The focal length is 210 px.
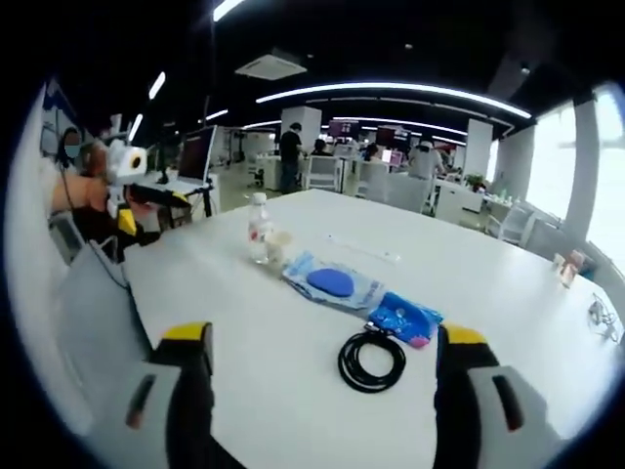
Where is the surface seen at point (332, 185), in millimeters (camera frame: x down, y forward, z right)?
(-827, 3192, 164)

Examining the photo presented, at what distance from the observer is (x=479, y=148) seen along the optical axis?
12.482 ft

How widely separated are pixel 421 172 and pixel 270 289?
8.471 ft

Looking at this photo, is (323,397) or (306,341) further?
(306,341)

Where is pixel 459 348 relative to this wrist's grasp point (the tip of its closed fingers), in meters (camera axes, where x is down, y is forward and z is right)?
(-0.008, -0.064, 0.047)

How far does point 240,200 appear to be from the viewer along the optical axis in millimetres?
3699

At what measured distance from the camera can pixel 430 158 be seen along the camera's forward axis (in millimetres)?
2239

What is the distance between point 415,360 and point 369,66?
13.499 feet

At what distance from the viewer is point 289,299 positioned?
404mm

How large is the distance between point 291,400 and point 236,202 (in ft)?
12.521

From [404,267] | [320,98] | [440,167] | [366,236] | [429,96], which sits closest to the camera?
[404,267]

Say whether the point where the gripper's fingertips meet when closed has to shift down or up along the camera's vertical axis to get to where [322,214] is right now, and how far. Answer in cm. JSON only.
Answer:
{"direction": "up", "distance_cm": 15.6}

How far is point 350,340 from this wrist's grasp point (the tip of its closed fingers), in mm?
213

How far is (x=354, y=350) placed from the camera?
28.6 centimetres

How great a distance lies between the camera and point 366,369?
26.2cm

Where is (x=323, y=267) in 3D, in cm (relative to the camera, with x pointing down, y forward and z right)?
(7.3, 49.6, 0.4)

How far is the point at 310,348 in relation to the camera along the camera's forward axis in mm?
298

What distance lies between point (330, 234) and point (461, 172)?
5539mm

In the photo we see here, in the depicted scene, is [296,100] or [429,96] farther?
[296,100]

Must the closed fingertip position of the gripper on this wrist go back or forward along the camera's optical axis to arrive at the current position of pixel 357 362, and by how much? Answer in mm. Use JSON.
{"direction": "forward", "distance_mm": 136}

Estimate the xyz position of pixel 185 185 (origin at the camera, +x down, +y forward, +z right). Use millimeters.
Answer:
(-230, 739, -606)

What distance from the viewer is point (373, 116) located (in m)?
5.280

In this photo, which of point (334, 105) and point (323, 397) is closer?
point (323, 397)

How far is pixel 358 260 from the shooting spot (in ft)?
1.854

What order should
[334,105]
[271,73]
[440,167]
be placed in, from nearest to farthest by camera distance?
[440,167], [271,73], [334,105]

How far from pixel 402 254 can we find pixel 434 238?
23.8 centimetres

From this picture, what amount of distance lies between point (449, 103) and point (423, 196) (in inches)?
175.59
